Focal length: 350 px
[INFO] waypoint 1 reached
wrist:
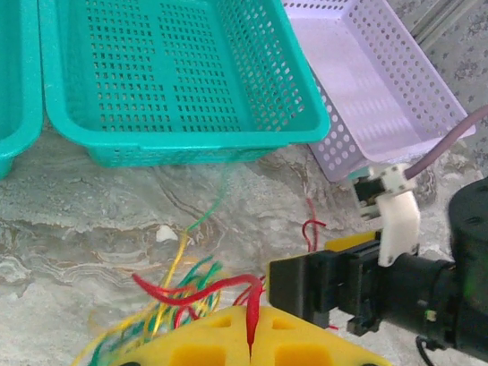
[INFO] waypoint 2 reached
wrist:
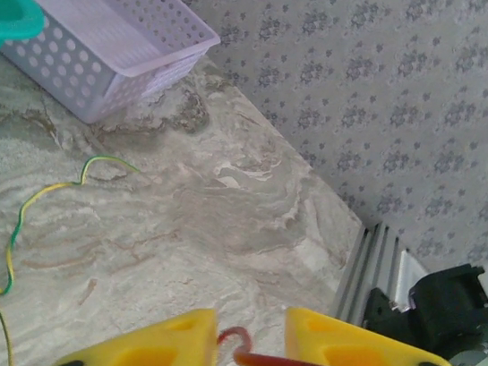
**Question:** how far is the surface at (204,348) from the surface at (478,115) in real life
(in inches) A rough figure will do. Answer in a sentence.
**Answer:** Between the surface at (478,115) and the surface at (204,348), the distance is 26 inches.

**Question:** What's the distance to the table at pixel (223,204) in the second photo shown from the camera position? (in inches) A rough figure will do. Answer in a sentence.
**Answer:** The camera is separated from the table at pixel (223,204) in the second photo shown by 17 inches.

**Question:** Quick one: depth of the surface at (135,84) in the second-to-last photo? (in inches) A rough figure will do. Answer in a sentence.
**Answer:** From the look of it, the surface at (135,84) in the second-to-last photo is 17 inches from the camera.

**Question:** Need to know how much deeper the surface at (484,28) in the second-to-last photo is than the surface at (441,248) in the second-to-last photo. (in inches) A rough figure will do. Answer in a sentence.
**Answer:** The offset in depth of the surface at (484,28) in the second-to-last photo relative to the surface at (441,248) in the second-to-last photo is 7 inches.

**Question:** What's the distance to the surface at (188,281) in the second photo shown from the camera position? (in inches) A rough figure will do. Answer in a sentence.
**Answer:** The camera depth at the surface at (188,281) in the second photo shown is 13 inches.

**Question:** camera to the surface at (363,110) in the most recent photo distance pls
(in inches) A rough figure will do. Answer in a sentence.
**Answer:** From where the picture was taken, the surface at (363,110) in the most recent photo is about 26 inches away.

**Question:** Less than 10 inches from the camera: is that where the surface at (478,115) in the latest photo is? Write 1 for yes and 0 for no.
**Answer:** 0

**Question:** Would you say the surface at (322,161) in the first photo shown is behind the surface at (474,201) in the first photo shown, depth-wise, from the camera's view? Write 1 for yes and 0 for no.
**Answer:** 1

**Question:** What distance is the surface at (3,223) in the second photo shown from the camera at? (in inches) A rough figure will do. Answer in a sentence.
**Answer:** The surface at (3,223) in the second photo shown is at a depth of 10 inches.

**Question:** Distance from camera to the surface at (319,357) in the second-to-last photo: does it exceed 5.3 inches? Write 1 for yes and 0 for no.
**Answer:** 0

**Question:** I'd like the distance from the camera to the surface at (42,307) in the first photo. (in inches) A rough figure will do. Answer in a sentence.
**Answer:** Looking through the camera, the surface at (42,307) in the first photo is about 11 inches away.

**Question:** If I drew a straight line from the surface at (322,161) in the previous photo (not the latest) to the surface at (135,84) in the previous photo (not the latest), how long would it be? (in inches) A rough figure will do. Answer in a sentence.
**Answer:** From the surface at (322,161) in the previous photo (not the latest) to the surface at (135,84) in the previous photo (not the latest) it is 10 inches.

